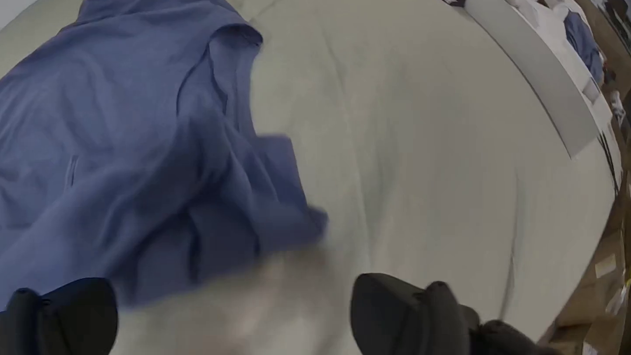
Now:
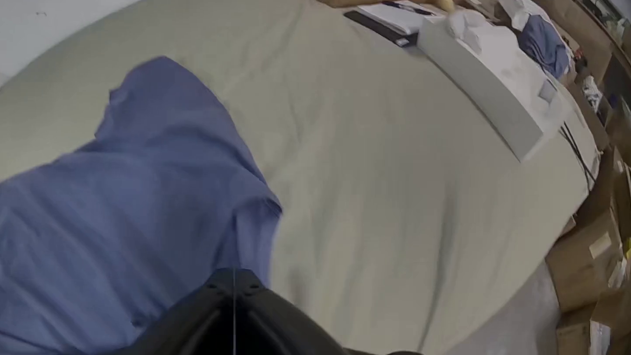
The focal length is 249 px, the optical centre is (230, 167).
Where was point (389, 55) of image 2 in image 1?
[436, 8]
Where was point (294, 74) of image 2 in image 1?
[330, 6]
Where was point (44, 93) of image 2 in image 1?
[28, 36]
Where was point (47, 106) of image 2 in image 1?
[28, 48]
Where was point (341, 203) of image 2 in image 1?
[403, 170]
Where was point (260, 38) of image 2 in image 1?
out of view
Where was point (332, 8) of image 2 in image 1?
out of view
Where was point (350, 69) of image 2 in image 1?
[396, 12]
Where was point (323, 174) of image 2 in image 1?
[377, 128]
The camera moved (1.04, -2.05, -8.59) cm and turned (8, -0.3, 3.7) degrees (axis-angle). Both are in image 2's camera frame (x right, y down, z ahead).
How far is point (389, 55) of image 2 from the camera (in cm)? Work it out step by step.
Same point in image 1: (436, 8)
Lens distortion: too large to triangulate
Estimated depth ≈ 33.1 cm
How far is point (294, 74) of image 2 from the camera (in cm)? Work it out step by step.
Same point in image 1: (330, 6)
Lens distortion: too large to triangulate
Estimated depth ≈ 34.3 cm
